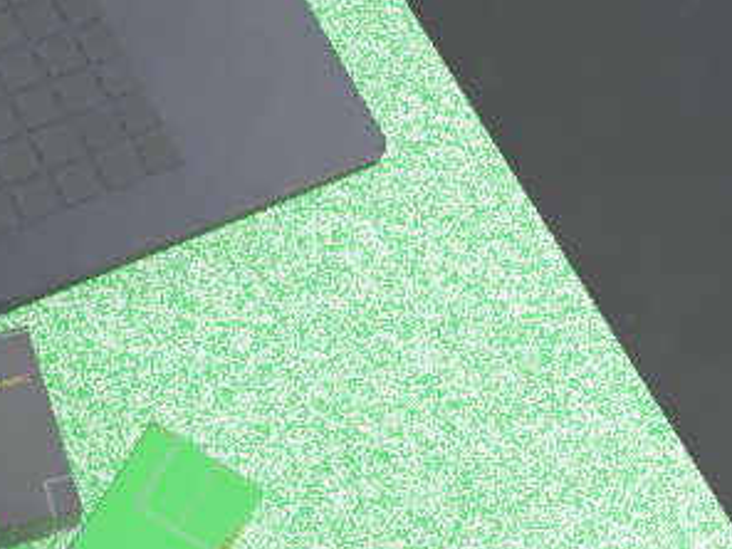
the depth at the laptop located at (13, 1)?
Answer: ~79.2 centimetres
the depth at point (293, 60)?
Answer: ~81.5 centimetres
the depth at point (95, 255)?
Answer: ~75.4 centimetres
